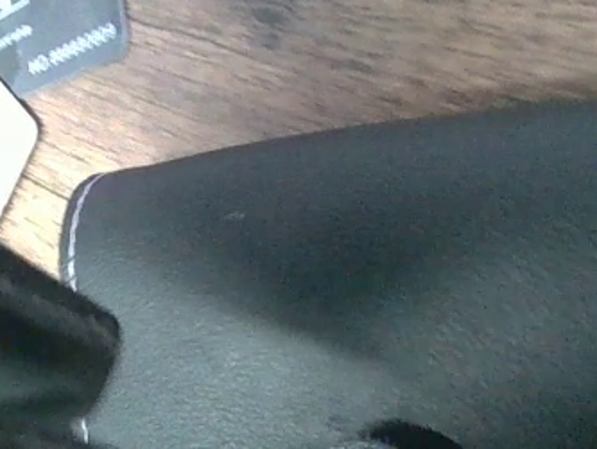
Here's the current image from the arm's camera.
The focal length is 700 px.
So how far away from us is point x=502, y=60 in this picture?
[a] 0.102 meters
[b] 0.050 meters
[a]
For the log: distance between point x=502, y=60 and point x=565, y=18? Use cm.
0.9 centimeters
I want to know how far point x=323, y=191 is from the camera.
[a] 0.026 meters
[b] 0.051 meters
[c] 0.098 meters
[c]
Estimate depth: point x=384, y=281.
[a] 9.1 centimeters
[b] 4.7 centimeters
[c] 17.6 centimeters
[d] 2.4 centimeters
[a]
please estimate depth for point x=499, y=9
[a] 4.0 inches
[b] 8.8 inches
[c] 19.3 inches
[a]
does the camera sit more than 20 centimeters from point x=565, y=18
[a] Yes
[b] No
[b]
